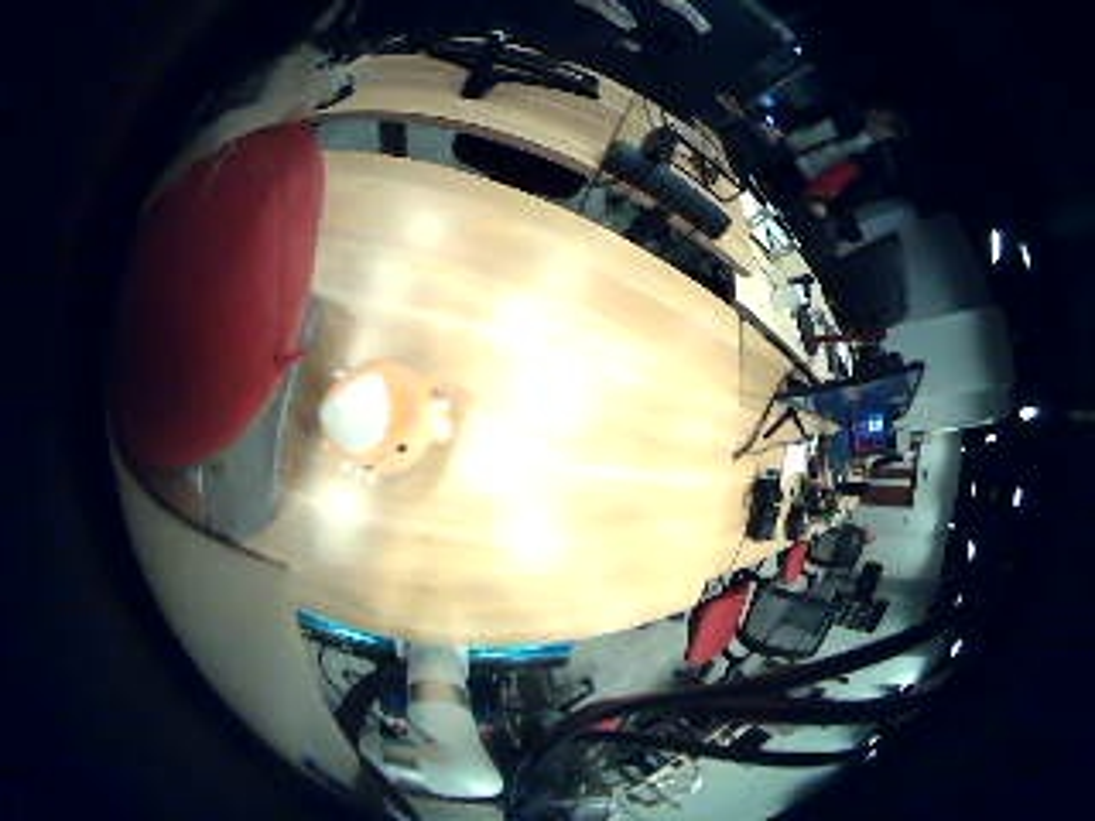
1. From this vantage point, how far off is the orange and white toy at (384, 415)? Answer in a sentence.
In this image, the depth of the orange and white toy at (384, 415) is roughly 19.2 centimeters.
